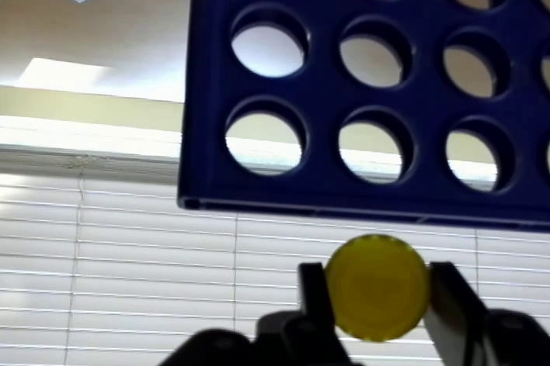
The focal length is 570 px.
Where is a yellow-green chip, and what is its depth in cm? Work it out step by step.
Position in the image: (375, 270)
Endpoints: (367, 235), (391, 338)
Size in pixels = √((391 − 367)² + (338 − 235)²) = 106 px
True size ≈ 2.9 cm
Depth = focal length × true size ÷ size in pixels = 570 × 2.9 ÷ 106 = 15.6 cm
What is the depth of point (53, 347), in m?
0.66
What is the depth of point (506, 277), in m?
0.78
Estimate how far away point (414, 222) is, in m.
0.19
